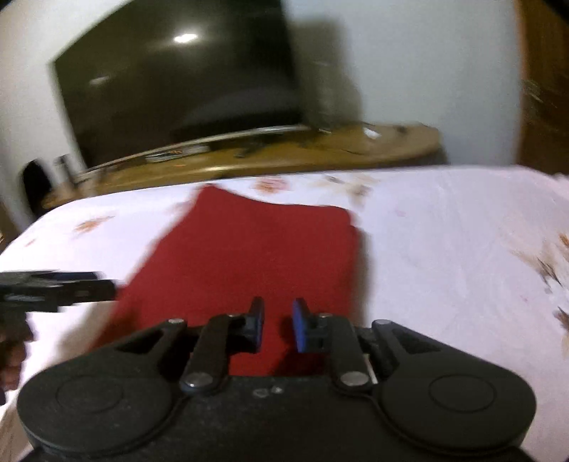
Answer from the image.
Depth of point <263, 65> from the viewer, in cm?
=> 69.5 cm from the camera.
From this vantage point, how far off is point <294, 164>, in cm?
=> I'd say 73.0 cm.
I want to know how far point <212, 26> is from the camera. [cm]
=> Somewhere near 61.4 cm.
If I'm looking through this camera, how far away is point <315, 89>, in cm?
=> It's about 82.8 cm away.
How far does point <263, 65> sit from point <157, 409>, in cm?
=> My estimate is 88.5 cm.
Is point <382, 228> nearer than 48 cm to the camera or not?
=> yep
